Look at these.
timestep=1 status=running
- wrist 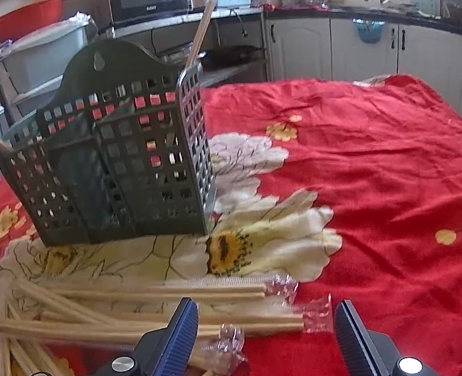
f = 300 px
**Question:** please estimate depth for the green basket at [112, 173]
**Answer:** approximately 20.4 centimetres

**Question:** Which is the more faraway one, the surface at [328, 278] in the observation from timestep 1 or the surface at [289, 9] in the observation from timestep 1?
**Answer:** the surface at [289, 9] in the observation from timestep 1

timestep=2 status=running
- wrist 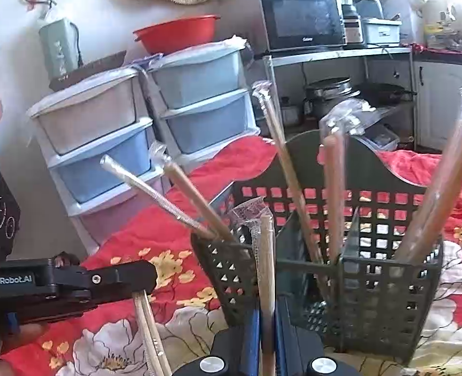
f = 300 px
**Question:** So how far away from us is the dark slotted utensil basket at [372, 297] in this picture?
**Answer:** approximately 16.8 centimetres

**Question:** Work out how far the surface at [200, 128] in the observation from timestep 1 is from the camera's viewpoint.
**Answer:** approximately 22.9 centimetres

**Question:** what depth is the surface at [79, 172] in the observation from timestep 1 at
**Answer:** approximately 20.7 centimetres

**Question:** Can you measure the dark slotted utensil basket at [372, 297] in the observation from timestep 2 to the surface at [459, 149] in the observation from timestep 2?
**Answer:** approximately 10.8 centimetres

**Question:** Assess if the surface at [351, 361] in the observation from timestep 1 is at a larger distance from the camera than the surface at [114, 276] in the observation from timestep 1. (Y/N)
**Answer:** N

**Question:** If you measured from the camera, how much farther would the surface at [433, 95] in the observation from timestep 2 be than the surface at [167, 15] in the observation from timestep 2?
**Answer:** approximately 38.8 centimetres

